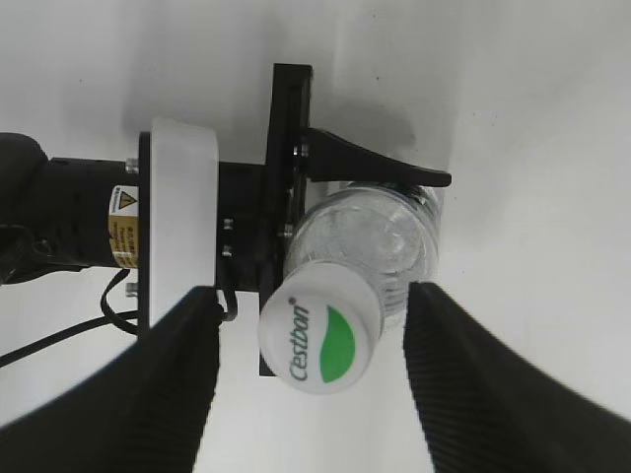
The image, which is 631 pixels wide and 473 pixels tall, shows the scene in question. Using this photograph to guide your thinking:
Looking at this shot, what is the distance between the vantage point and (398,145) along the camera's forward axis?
0.28 metres

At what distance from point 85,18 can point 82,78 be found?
3.7 centimetres

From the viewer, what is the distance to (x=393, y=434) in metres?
0.32

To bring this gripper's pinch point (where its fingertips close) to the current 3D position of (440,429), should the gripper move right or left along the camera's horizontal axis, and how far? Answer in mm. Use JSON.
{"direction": "right", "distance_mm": 25}

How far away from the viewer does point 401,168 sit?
22.3 centimetres

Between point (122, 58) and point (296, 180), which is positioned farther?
point (122, 58)

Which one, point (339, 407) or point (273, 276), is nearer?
point (273, 276)

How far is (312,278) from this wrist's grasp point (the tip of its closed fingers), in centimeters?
1.1

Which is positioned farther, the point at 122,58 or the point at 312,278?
the point at 122,58

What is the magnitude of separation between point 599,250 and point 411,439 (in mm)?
163

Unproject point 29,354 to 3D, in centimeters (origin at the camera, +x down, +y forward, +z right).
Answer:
(10.2, 36.7, -21.7)

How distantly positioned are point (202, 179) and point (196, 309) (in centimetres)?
6.1

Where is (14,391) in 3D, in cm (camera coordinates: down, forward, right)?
(14.2, 39.9, -24.9)

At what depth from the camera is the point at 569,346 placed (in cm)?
27.4

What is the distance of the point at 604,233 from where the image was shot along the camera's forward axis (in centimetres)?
25.9

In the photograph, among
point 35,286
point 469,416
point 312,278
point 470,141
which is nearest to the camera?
point 469,416

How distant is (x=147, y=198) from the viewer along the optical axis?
151mm

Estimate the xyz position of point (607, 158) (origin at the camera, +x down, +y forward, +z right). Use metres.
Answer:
(-0.031, 0.252, 0.149)

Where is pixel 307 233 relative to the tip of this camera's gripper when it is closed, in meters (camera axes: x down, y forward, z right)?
(-0.020, 0.053, -0.003)

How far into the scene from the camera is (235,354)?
334 mm

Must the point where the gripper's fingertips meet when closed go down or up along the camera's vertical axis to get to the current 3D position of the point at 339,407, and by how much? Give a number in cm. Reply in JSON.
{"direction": "down", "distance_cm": 10.0}

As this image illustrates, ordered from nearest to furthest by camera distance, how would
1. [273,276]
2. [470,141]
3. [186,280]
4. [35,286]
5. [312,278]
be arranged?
[312,278] → [186,280] → [273,276] → [470,141] → [35,286]

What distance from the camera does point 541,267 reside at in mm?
271

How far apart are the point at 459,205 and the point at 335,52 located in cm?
11.2

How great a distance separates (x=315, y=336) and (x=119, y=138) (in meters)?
0.26

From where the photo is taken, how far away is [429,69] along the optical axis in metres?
0.27
